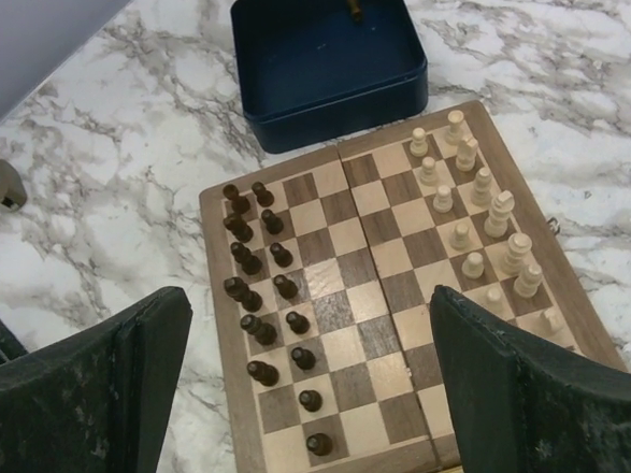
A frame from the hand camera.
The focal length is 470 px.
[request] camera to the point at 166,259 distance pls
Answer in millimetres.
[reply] I'd say 469 millimetres.
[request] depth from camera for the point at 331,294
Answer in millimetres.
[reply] About 388 millimetres from the camera.
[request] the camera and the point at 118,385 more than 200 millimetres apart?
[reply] no
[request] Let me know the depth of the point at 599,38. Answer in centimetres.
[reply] It's 46.9 centimetres away.
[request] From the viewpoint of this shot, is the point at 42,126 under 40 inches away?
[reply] yes
